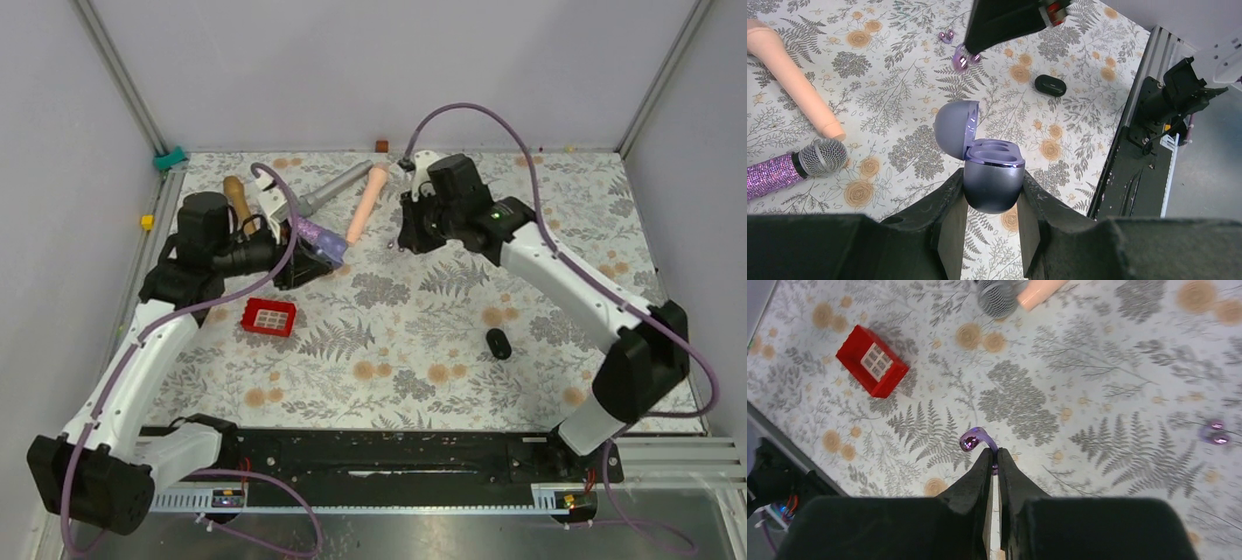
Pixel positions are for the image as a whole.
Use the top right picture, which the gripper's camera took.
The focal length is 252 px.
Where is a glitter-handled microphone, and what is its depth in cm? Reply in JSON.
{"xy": [811, 160], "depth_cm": 32.6}
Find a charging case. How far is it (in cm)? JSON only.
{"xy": [992, 178], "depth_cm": 10.3}
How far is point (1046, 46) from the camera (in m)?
0.570
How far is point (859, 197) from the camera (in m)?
0.364
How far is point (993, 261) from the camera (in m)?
0.376
